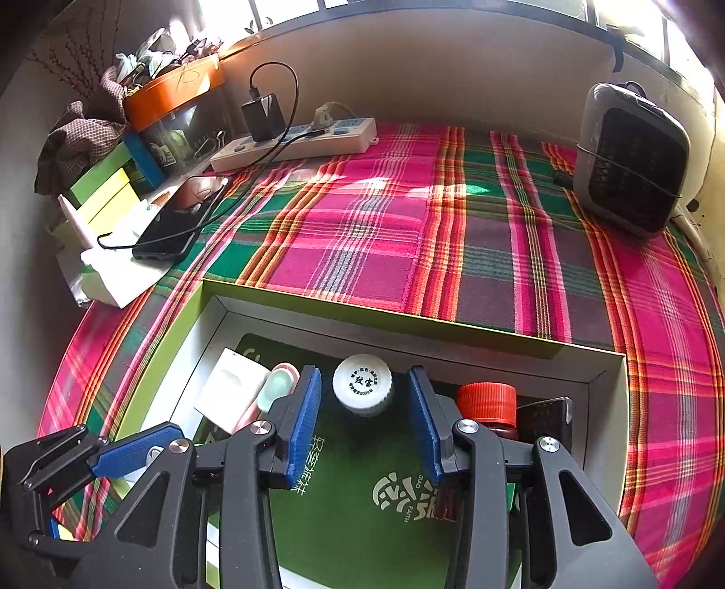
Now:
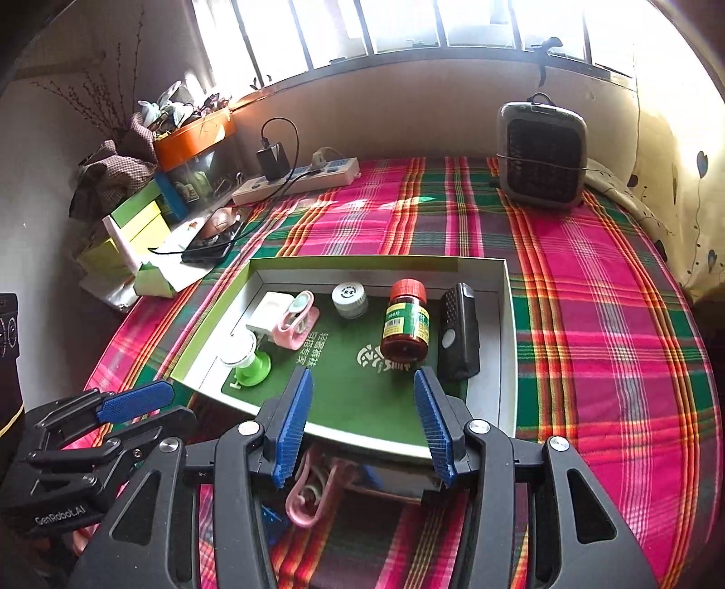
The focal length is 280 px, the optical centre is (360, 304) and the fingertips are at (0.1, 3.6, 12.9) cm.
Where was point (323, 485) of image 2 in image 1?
out of view
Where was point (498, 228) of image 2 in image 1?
[579, 258]
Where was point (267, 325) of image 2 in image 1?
[225, 421]
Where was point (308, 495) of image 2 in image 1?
out of view
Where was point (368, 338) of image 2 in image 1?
[392, 460]
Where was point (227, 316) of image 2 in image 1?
[176, 365]
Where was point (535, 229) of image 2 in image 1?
[620, 266]
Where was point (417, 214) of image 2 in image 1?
[465, 213]
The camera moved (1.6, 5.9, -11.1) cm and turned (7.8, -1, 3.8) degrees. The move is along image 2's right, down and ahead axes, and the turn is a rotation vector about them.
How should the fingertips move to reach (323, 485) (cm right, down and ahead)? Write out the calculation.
Match in image 1: out of view, so can't triangulate
Depth ≈ 12.7 cm
Right of the camera ≈ -2.0 cm
Down from the camera ≈ 9.8 cm
Offset = (right, down, depth) - fingertips = (-2.0, 9.8, 12.7) - (0.1, 3.6, 12.9) = (-2.1, 6.2, -0.2) cm
Between the fingers? no
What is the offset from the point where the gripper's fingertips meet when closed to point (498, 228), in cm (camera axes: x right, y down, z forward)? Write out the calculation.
Match in image 1: (579, 258)
Lens distortion: too large to triangulate
Depth ≈ 27.6 cm
Right of the camera ≈ 15.4 cm
Down from the camera ≈ -8.4 cm
Offset = (right, down, depth) - fingertips = (15.4, -8.4, 27.6) - (0.1, 3.6, 12.9) = (15.3, -12.0, 14.7) cm
Between the fingers? no
